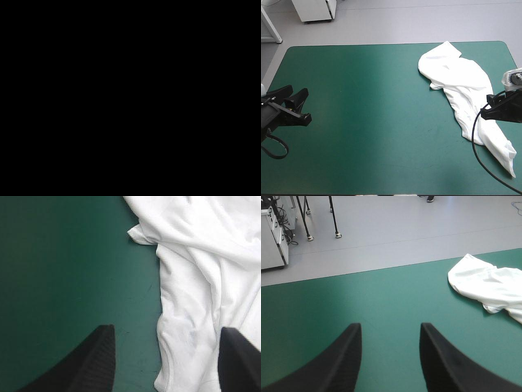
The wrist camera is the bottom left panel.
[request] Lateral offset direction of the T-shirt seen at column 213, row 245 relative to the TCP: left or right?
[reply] right
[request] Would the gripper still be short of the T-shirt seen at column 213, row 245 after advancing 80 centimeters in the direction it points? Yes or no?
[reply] no
